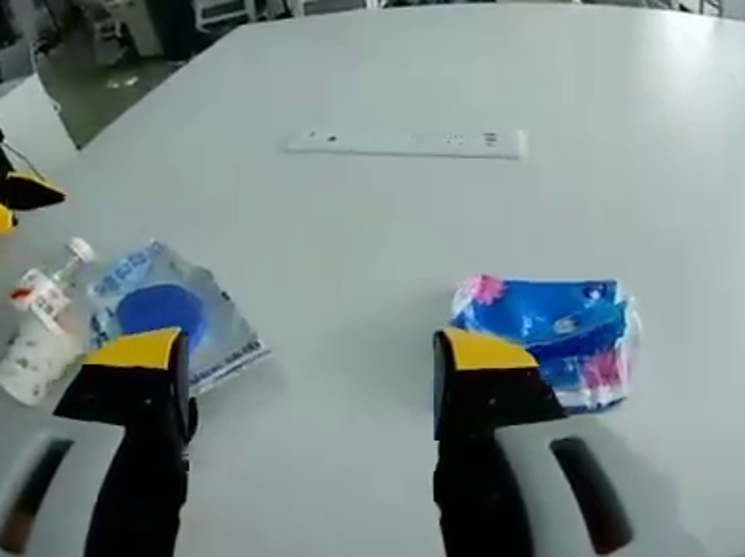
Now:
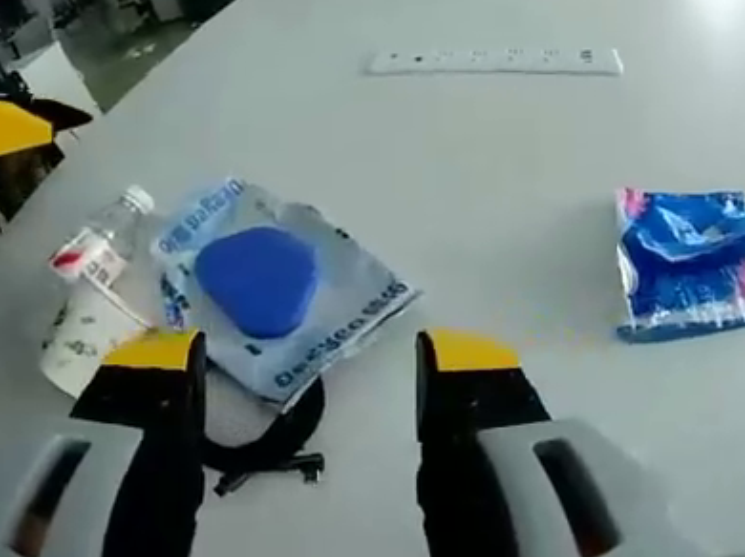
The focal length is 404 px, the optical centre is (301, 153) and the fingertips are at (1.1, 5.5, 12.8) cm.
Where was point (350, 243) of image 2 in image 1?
[230, 304]
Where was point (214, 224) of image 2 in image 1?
[137, 276]
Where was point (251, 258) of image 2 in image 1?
[158, 308]
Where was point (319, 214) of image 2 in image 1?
[213, 278]
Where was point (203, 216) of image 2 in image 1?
[128, 269]
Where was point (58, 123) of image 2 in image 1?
[19, 201]
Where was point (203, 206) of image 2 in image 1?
[129, 261]
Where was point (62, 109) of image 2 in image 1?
[23, 185]
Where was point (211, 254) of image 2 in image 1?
[130, 301]
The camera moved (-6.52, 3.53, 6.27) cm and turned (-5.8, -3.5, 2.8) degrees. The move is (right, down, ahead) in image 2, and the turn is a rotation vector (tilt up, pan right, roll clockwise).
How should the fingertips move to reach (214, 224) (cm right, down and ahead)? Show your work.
In image 1: (137, 276)
Lens distortion: too large to triangulate
Estimated depth ≈ 33.2 cm
Right of the camera ≈ -7.3 cm
Down from the camera ≈ 6.0 cm
From the fingertips = (right, down, depth) - fingertips = (-7.3, 6.0, 33.2) - (1.1, 5.5, 12.8) = (-8.4, 0.5, 20.4) cm
Would the fingertips close on that exact spot? no
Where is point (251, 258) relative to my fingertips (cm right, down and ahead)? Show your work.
In image 1: (158, 308)
Lens distortion: too large to triangulate
Estimated depth ≈ 27.9 cm
Right of the camera ≈ -3.6 cm
Down from the camera ≈ 7.5 cm
From the fingertips = (right, down, depth) - fingertips = (-3.6, 7.5, 27.9) - (1.1, 5.5, 12.8) = (-4.7, 2.0, 15.1) cm
Would the fingertips close on that exact spot? no
